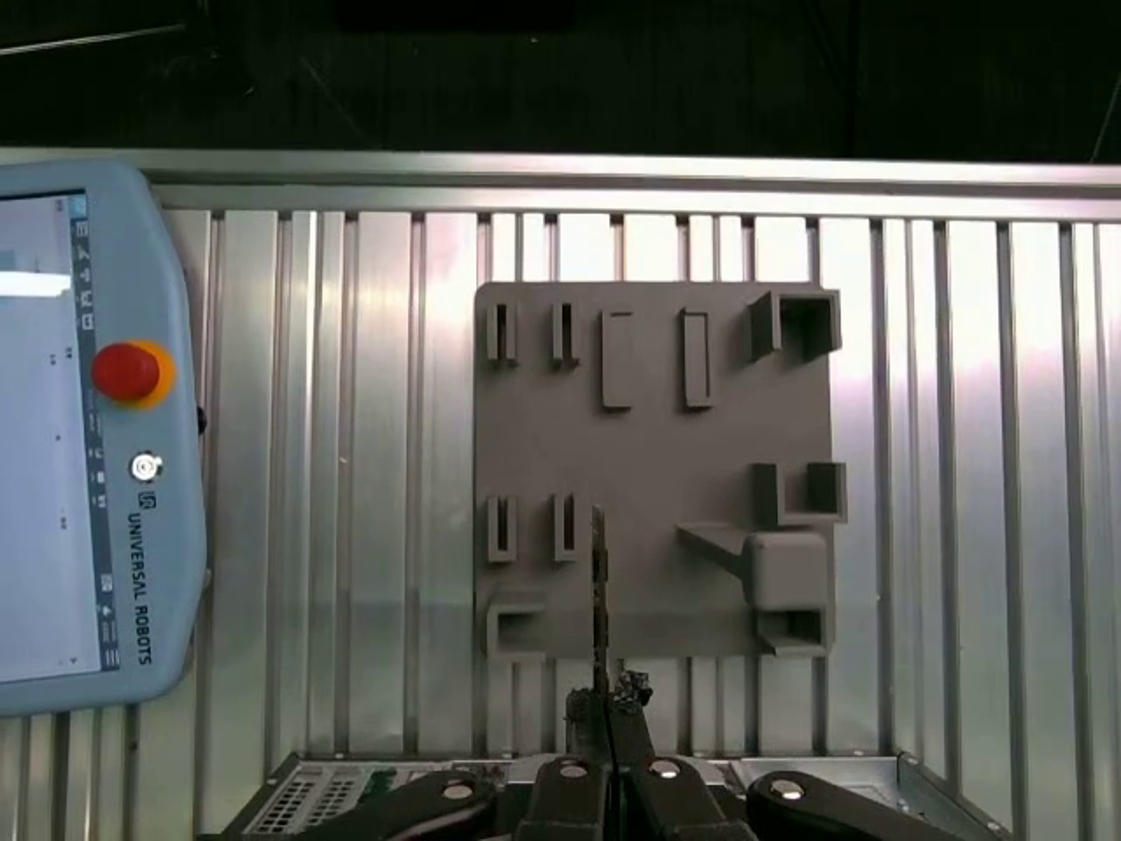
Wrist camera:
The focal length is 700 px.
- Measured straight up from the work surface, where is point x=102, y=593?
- 1 inch
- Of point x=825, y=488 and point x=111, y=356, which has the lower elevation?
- point x=825, y=488
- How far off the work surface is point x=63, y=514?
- 1 inch
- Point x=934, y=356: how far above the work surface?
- 0 inches
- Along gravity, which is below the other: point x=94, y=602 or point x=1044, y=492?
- point x=1044, y=492
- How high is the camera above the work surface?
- 16 inches
